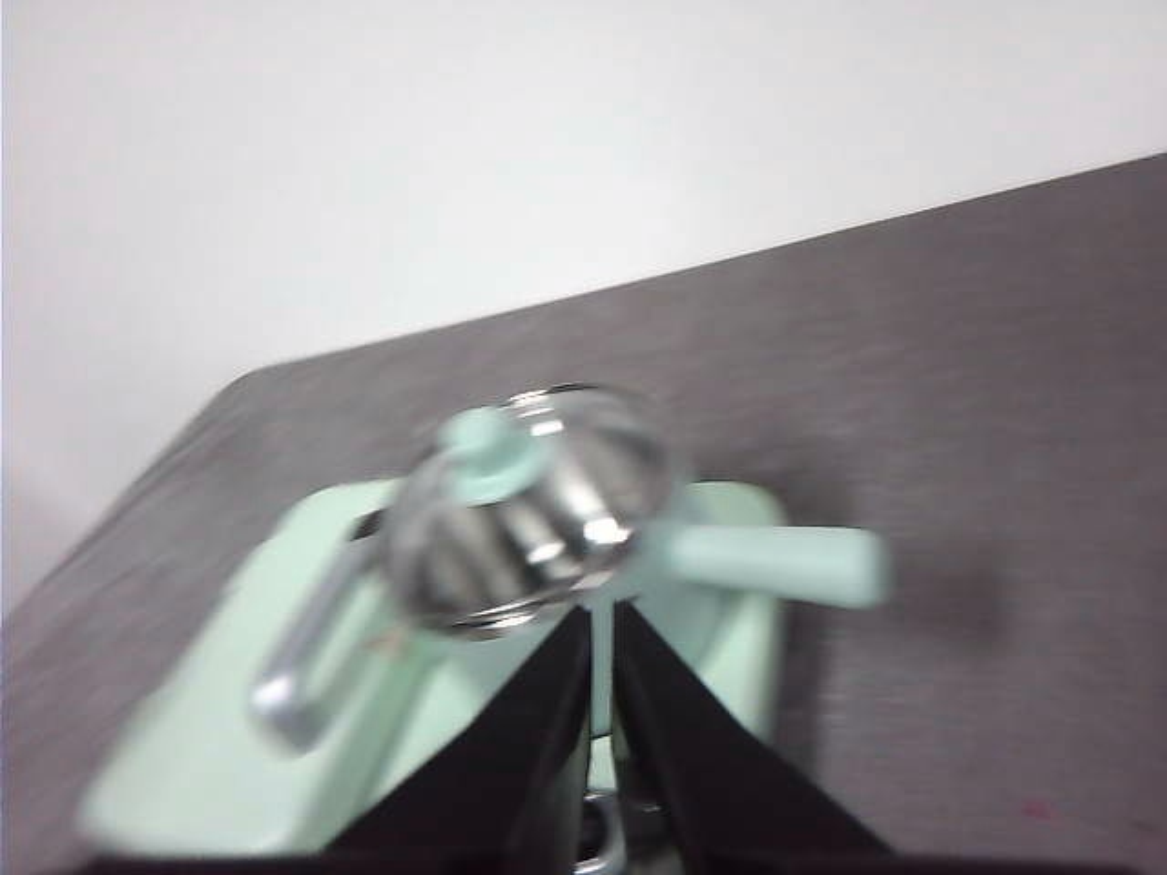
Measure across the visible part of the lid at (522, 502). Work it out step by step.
Real size ≈ 14.5 cm
Edges: (386, 569), (656, 438)
Apparent size = sqrt((656 - 386)^2 + (569 - 438)^2) = 300 px
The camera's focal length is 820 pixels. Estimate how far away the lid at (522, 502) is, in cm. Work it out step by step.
Depth = focal length * real size / apparent size = 820 * 14.5 / 300 = 39.6 cm
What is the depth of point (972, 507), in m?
0.46
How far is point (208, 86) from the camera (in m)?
0.83
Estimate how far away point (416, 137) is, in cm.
81.3
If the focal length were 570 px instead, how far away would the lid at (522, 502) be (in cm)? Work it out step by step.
Depth = focal length * real size / apparent size = 570 * 14.5 / 300 = 27.6 cm
